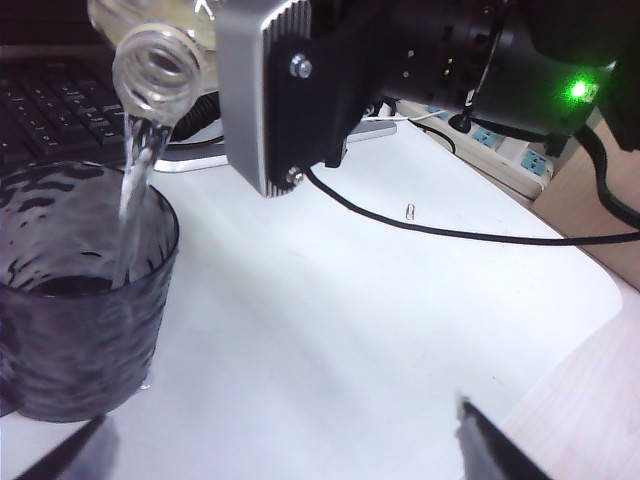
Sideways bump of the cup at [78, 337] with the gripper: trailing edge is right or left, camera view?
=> right
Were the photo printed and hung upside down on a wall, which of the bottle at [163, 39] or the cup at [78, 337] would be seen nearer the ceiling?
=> the cup
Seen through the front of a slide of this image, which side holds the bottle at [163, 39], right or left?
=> left
